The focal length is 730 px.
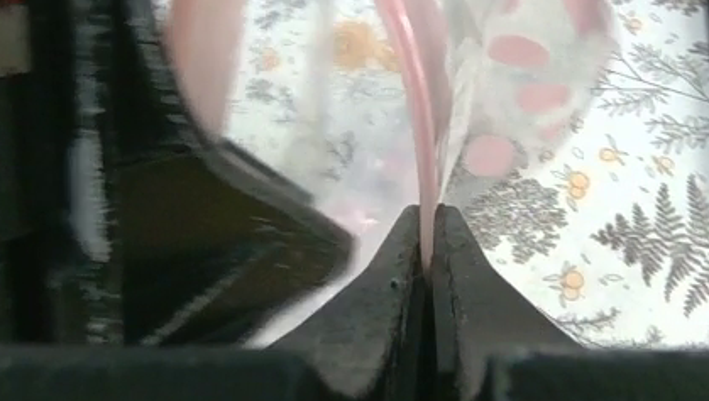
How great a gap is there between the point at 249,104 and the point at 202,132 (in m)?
0.361

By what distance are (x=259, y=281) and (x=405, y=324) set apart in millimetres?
81

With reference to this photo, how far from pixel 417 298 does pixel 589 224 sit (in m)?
0.336

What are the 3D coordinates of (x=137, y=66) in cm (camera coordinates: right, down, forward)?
(-3.2, -2.0, 11.3)

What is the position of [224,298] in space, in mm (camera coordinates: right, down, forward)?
(-27, 20, 161)

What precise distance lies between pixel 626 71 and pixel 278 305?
13.45 inches

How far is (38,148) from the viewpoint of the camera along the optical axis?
0.382ft

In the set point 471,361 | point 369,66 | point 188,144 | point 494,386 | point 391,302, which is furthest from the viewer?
point 369,66

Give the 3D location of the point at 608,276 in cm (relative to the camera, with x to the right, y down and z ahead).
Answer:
(14.1, 4.2, 39.7)

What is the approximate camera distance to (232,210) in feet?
0.484

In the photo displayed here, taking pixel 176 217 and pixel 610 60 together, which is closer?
pixel 176 217

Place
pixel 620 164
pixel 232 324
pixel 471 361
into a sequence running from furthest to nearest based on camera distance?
pixel 620 164 > pixel 232 324 > pixel 471 361

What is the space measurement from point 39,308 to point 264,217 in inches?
1.80

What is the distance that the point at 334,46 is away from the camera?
1.603 ft

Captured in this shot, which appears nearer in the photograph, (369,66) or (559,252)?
(559,252)

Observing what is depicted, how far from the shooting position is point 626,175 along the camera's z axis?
0.416 m

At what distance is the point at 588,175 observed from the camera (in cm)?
42.1

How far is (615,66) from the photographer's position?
44.3 centimetres

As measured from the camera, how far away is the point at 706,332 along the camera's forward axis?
0.376 meters

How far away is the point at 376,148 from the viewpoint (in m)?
0.454

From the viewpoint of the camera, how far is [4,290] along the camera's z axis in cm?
12.0

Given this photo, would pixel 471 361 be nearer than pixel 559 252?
Yes

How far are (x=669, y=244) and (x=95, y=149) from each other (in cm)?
35.8
